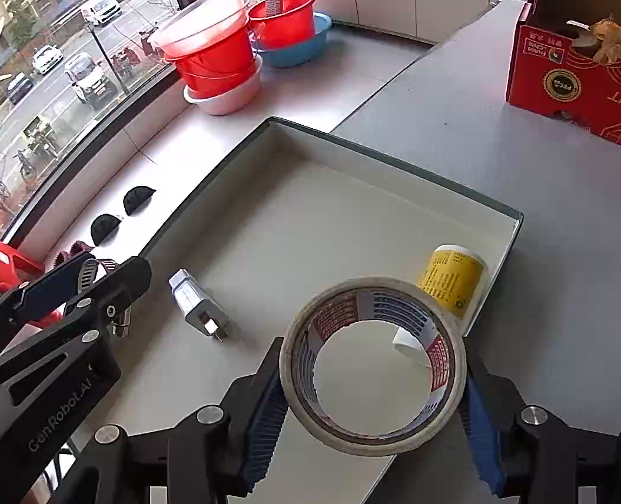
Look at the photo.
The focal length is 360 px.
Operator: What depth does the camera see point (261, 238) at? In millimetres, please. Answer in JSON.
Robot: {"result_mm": 258}
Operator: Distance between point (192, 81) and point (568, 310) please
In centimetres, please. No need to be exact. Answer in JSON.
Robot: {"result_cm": 133}
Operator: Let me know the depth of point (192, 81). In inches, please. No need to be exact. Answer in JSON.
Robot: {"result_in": 46}
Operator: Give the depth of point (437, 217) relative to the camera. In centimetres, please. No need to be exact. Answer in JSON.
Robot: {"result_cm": 23}
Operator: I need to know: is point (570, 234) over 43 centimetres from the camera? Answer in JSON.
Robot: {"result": false}
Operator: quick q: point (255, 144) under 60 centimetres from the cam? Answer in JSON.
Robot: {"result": true}
